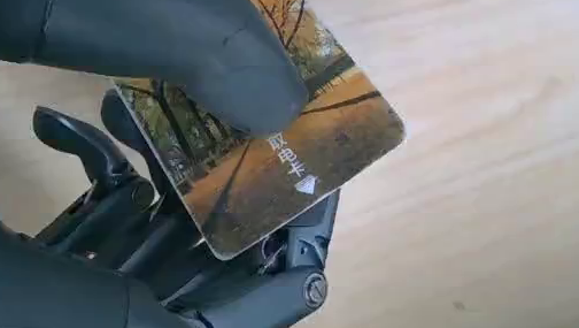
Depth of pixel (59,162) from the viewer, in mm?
206 millimetres
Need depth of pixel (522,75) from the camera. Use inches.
9.9 inches
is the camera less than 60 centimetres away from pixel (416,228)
yes
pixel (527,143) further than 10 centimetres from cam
yes
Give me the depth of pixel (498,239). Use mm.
283 millimetres
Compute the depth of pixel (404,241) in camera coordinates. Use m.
0.263 metres
